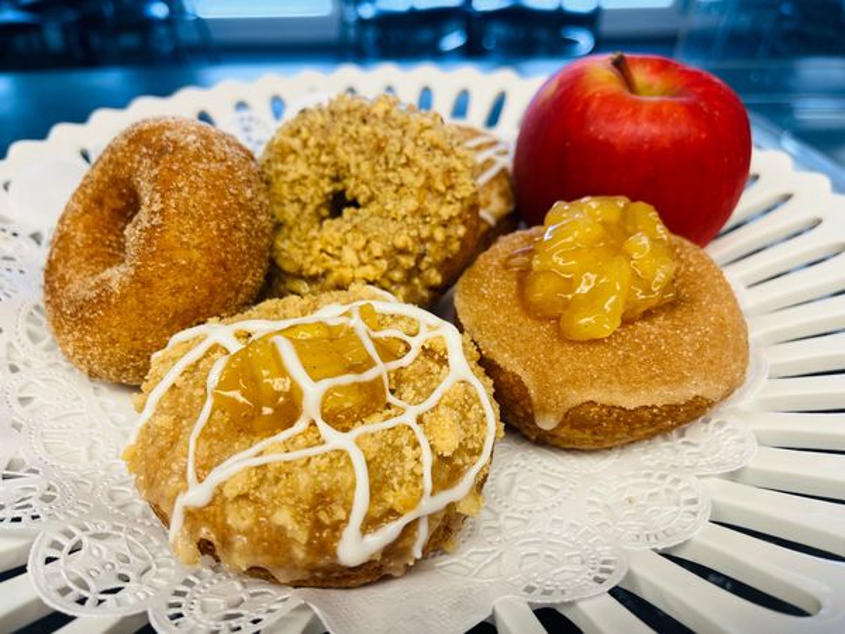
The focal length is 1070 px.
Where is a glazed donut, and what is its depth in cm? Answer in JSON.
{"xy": [321, 475], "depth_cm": 24.3}
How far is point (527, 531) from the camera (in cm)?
27.0
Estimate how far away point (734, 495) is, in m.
0.278
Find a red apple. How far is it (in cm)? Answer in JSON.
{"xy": [635, 141], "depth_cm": 33.7}
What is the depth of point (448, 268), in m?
0.325
